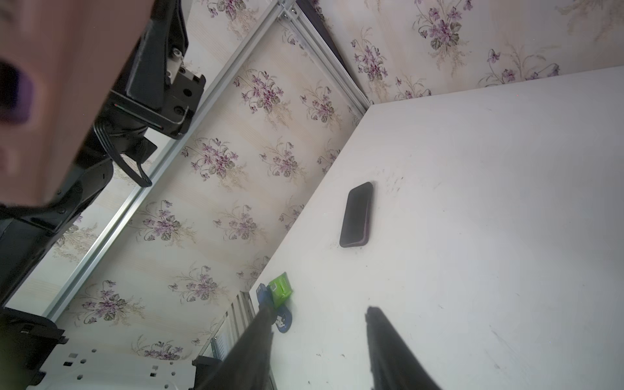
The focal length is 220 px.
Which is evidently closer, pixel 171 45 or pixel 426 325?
pixel 171 45

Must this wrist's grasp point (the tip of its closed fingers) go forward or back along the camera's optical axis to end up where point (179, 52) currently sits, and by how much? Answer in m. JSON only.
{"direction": "forward", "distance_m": 0.076}

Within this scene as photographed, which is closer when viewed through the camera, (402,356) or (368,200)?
(402,356)

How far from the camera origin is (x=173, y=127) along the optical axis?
0.186 m

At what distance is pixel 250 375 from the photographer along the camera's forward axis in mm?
69

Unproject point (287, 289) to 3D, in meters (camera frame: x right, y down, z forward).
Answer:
(-0.065, 0.221, 0.544)

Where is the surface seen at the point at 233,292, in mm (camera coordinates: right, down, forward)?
(-266, 303, 724)

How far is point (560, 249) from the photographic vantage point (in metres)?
0.250

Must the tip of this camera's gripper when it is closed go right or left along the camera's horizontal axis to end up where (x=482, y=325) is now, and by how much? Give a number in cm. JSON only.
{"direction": "right", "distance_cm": 20.2}

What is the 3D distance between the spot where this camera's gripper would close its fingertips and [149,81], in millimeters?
187

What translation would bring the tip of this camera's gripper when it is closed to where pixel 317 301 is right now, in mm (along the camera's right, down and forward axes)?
(7, 163, 371)

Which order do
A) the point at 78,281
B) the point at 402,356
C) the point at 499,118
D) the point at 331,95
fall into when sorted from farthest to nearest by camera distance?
the point at 331,95 > the point at 78,281 > the point at 499,118 > the point at 402,356

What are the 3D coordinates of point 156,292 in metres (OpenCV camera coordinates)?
(-0.449, 0.263, 0.624)

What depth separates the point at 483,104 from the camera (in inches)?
16.89

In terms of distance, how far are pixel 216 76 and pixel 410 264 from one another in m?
0.595

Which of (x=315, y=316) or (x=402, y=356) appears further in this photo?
(x=315, y=316)

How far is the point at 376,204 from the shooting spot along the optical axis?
49.2cm

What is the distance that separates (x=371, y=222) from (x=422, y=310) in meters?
0.189

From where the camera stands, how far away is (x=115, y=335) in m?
0.598

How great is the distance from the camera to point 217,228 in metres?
0.667

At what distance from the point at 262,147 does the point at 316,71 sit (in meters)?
0.288

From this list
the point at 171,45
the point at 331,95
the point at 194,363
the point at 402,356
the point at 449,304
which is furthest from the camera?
the point at 331,95

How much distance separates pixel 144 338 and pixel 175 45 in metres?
0.780

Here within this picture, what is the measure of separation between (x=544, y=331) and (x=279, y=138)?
65.9 cm

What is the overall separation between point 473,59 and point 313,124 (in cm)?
44.0

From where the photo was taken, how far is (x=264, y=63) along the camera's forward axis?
633mm

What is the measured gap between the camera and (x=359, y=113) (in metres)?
0.798
